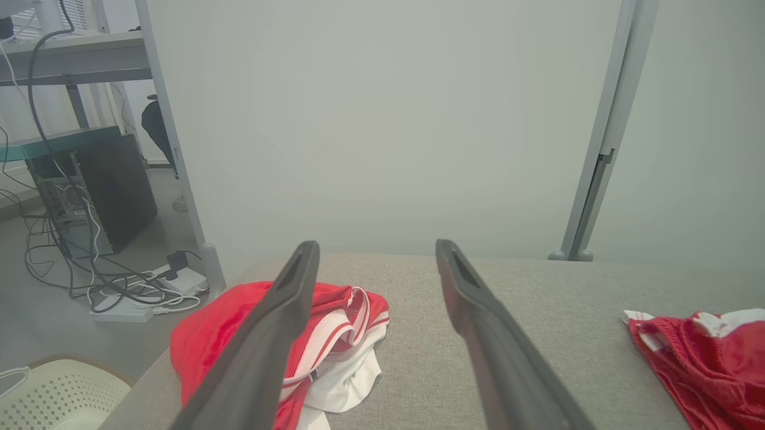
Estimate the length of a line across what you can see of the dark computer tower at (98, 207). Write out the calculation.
Physical span ≈ 46.6 cm
Edges: (80, 145), (112, 253)
Apparent span = √((112 - 80)² + (253 - 145)²) = 113 px
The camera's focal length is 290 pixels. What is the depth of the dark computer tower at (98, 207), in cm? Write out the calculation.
Depth = focal length × physical span / apparent span = 290 × 46.6 / 113 = 119.6 cm
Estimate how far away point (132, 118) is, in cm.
279.0
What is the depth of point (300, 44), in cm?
60.6
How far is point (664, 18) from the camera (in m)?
0.538
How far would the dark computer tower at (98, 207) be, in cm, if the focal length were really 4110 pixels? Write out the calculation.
Depth = focal length × physical span / apparent span = 4110 × 46.6 / 113 = 1694.9 cm
